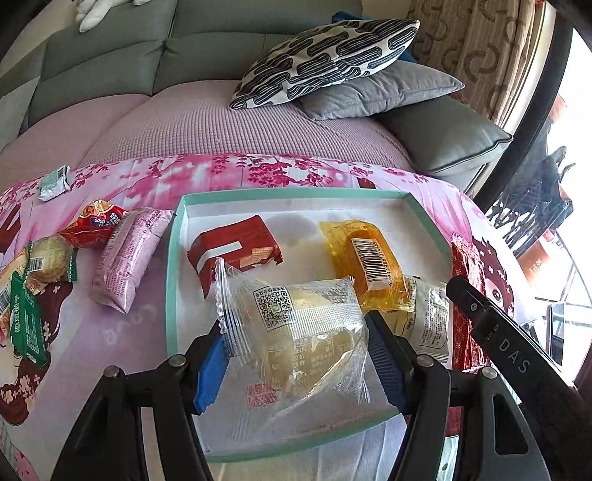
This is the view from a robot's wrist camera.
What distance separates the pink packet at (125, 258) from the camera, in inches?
6.0 in
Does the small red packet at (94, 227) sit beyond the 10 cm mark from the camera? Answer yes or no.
Yes
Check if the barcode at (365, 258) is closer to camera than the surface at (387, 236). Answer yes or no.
Yes
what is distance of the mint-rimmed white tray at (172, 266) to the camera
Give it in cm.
17.2 cm
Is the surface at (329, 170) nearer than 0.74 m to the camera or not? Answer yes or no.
Yes
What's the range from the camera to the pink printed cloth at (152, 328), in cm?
15.6 cm
